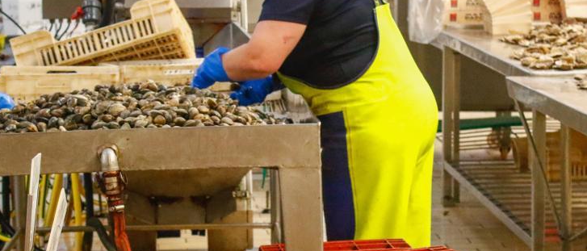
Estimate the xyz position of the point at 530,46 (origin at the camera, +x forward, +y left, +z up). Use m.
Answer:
(5.24, -1.09, 0.36)

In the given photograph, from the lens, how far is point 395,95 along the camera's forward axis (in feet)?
12.0

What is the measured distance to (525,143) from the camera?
242 inches

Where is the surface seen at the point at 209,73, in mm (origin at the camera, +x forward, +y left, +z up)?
(3738, 270, 167)

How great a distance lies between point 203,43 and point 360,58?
215 cm

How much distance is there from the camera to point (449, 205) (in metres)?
6.47

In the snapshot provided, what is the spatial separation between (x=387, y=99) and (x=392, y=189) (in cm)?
29

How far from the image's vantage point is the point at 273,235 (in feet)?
15.8

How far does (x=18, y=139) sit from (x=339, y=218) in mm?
1261

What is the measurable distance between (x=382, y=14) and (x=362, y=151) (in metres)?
0.46

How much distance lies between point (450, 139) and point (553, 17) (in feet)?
3.02

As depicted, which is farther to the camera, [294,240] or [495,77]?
[495,77]

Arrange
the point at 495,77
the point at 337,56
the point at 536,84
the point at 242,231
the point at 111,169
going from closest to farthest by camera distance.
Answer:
the point at 111,169 → the point at 337,56 → the point at 536,84 → the point at 242,231 → the point at 495,77

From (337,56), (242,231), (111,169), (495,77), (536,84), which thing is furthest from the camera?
(495,77)

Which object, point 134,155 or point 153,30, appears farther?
point 153,30

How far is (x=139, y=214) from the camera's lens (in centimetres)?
471

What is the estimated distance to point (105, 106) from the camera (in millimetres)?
2906

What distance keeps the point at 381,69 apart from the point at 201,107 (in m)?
0.91

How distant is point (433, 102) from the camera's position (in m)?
3.79

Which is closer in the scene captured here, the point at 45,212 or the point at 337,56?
the point at 337,56

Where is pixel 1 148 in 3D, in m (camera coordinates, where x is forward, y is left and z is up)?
(2.73, 0.68, -0.05)

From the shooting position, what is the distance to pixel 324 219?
152 inches

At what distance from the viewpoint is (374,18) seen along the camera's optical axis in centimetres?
366
